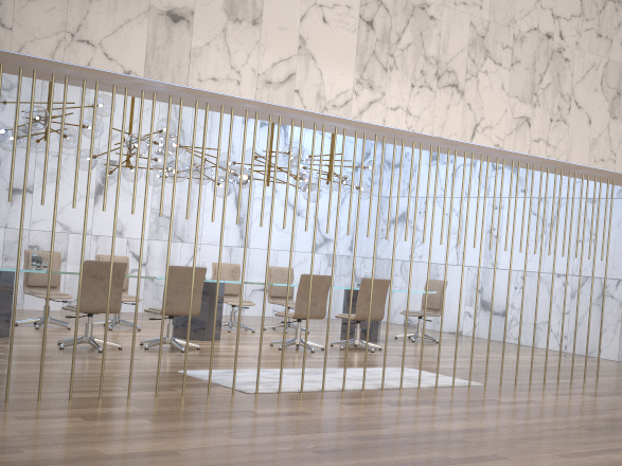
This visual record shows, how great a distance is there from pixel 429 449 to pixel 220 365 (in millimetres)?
4009

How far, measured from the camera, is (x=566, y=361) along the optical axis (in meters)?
13.4

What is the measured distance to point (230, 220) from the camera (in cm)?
1699

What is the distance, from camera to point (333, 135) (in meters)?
13.9

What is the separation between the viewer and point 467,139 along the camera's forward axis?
9.28 meters

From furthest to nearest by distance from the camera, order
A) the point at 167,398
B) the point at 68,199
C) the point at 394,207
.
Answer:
the point at 394,207
the point at 68,199
the point at 167,398

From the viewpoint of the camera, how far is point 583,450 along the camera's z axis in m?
6.76

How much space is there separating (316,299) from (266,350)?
92 centimetres

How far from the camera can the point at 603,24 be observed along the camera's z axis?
34.3ft

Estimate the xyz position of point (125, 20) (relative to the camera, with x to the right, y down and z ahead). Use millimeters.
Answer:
(-1382, -1589, 7170)

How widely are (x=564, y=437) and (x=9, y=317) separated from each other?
22.3 ft

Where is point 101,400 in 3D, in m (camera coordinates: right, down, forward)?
(-1.62, 1.30, 7.37)

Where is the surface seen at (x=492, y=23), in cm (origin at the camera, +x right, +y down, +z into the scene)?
(183, -211, 942)

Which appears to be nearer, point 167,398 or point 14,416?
point 14,416

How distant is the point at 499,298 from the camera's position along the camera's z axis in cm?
1613

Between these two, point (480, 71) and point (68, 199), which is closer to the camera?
point (480, 71)

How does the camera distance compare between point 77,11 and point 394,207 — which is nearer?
point 77,11

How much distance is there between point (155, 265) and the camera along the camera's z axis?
53.0ft

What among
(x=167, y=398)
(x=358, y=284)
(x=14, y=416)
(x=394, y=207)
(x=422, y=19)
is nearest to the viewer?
(x=14, y=416)

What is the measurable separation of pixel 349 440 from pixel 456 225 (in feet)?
36.2

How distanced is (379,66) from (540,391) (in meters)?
3.92

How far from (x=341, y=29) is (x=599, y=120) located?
12.1ft

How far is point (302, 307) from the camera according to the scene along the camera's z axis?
39.5ft
